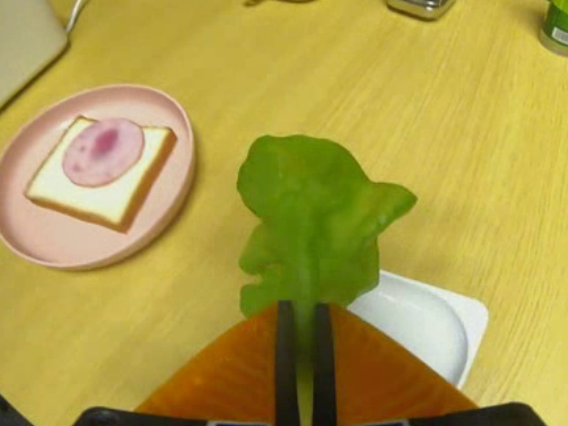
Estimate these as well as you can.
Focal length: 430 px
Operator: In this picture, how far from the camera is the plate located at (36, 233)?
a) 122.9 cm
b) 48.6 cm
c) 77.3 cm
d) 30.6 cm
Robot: d
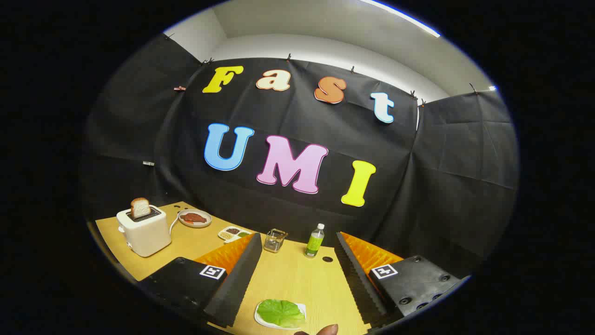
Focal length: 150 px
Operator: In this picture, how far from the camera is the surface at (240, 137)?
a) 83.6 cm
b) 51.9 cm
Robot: a
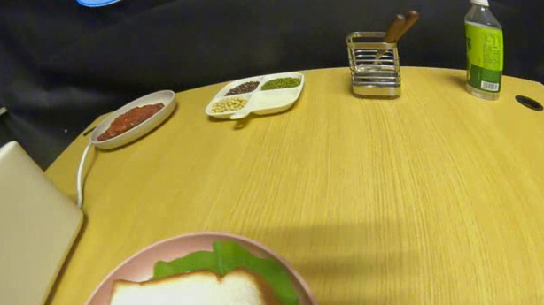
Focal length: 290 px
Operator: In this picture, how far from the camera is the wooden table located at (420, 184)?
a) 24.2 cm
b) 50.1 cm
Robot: a
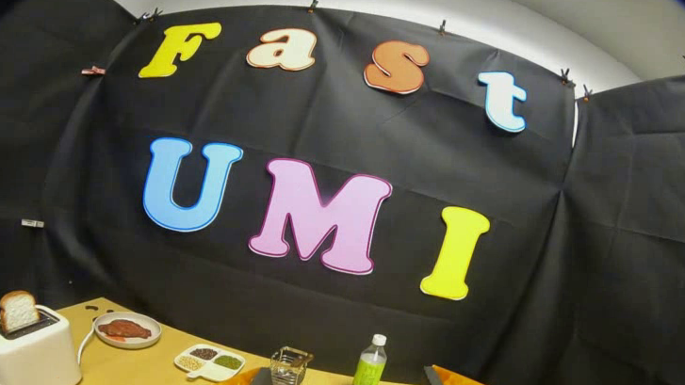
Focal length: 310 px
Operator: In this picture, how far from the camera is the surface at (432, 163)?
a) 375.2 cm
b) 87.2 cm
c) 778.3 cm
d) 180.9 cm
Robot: b
